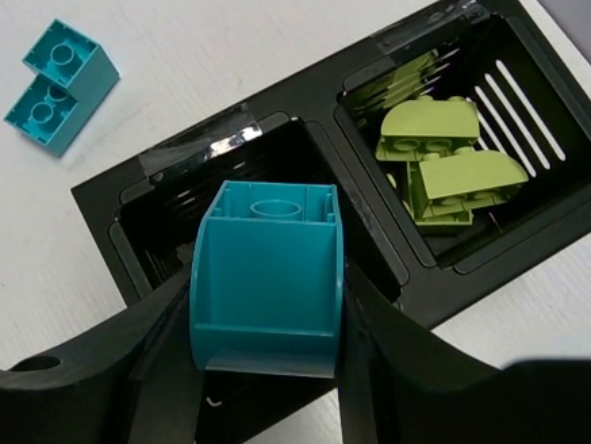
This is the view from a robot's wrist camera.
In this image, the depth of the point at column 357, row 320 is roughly 99 millimetres.
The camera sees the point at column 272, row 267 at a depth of 119 millimetres.
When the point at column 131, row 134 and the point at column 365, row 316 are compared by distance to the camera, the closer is the point at column 365, row 316.
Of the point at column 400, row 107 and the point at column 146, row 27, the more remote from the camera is the point at column 146, row 27.
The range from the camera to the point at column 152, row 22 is 342 millimetres.
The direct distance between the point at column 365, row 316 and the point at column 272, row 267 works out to 27 millimetres.
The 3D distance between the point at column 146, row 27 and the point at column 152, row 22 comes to 5 millimetres.
